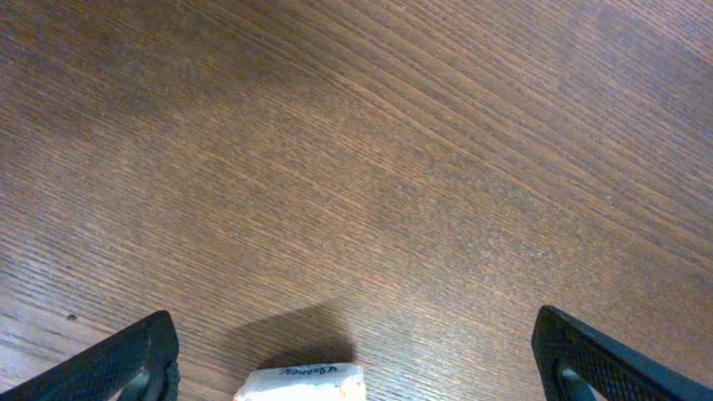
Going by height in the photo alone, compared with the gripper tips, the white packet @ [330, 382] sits lower.
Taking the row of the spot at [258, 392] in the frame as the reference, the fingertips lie above it.
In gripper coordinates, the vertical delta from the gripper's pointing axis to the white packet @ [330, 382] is 6 centimeters down.
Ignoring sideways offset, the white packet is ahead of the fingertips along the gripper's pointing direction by 3 centimeters.
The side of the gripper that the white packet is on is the left.
